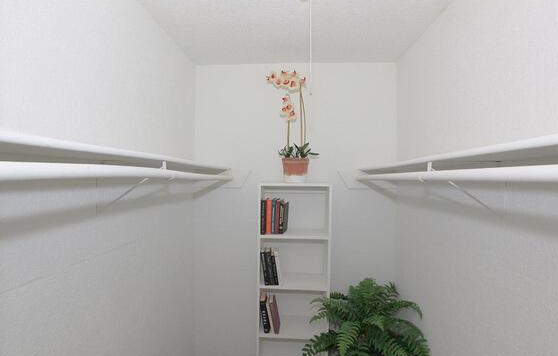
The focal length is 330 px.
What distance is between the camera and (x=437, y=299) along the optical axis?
173 cm

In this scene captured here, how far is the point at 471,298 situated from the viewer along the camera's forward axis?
1402mm

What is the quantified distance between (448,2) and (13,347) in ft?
7.35

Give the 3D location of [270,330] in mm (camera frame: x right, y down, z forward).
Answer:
(-60, 1071, 2302)

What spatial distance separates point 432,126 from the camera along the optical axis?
1908mm

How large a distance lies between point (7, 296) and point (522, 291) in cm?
157

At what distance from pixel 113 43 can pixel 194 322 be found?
6.95 ft

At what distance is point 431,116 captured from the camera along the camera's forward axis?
1.92 metres

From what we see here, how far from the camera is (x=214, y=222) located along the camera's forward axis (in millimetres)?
2674

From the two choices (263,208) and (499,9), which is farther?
(263,208)

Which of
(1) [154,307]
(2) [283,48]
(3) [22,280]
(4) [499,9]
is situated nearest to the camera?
(3) [22,280]

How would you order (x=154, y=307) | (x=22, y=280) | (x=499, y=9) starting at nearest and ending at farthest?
(x=22, y=280)
(x=499, y=9)
(x=154, y=307)

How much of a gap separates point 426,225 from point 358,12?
4.15 ft

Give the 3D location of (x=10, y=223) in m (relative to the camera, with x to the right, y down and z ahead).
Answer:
(-0.75, 0.13, 0.92)

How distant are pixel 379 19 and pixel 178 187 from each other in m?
1.64

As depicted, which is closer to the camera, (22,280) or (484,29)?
(22,280)

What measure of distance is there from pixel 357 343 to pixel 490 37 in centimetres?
161

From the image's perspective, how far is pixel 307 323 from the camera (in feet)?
7.98

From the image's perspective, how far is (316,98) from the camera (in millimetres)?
2644

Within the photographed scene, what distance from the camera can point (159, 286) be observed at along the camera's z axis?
6.48 ft

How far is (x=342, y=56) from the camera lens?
249 cm

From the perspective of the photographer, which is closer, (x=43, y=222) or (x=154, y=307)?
(x=43, y=222)

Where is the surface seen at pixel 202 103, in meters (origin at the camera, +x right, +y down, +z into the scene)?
(-0.62, -0.61, 2.71)
